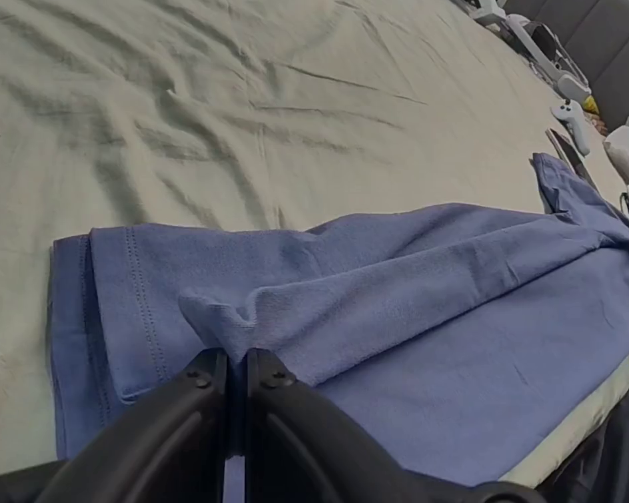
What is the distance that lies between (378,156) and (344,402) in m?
0.197

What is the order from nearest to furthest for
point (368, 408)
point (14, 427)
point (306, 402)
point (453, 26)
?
point (306, 402) → point (14, 427) → point (368, 408) → point (453, 26)

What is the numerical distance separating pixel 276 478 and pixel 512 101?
2.141 ft

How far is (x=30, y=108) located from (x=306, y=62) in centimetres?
24.8

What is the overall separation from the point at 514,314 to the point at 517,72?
0.668m

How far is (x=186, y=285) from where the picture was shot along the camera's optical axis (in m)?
0.162

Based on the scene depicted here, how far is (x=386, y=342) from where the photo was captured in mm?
184

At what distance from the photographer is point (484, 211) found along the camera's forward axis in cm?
27.8

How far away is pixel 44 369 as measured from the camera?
0.420ft

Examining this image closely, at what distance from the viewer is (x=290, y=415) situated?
78 millimetres

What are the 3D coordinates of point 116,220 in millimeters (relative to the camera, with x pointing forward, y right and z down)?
(175, -101, -14)

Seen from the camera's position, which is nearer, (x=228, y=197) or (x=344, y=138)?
(x=228, y=197)

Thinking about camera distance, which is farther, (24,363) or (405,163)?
(405,163)

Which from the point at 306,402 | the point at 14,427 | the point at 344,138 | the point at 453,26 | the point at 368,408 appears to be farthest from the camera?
the point at 453,26

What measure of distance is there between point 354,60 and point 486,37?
0.598 metres

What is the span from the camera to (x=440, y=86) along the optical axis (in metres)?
0.437

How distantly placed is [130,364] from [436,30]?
2.273 ft

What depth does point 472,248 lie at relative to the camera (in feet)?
0.777

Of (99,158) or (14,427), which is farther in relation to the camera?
(99,158)

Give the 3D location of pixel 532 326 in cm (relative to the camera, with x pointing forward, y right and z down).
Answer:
(24.7, 15.8, 5.7)

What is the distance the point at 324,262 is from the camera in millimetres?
201

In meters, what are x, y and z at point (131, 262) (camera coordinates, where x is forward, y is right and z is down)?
(0.156, -0.081, 0.007)

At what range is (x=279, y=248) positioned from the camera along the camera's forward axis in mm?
195
